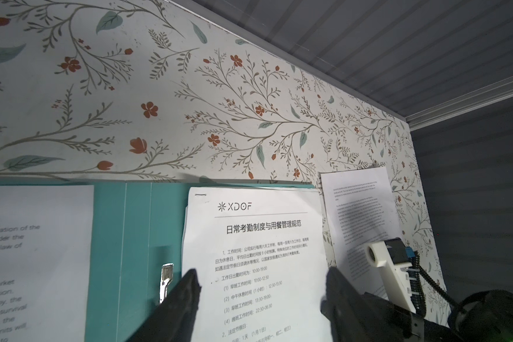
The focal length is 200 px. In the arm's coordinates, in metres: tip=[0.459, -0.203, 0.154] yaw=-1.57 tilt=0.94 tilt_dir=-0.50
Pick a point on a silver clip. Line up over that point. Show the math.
Silver clip: at (166, 276)
Going straight down, the gripper lands at: (188, 258)
Offset right in the image ≈ -0.018 m
Offset up in the image ≈ -0.013 m
Image right, in the arm's axes = (cos(yaw), sin(yaw)) = (cos(-1.57), sin(-1.57)) = (0.001, -1.000)
Image up, in the arm's axes = (-sin(yaw), cos(yaw)) = (1.000, 0.001)
Move = offset right × image right + offset up × image up = -0.018 × (0.001, -1.000) + (-0.013) × (1.000, 0.001) = (-0.013, 0.018) m
Target = tip + move = (0.459, -0.203) + (-0.013, 0.018) = (0.446, -0.185) m
Distance to move = √((-0.013)² + 0.018²) = 0.022 m
Lined up before moving (within 0.02 m)? 0.022 ≥ 0.02, so no
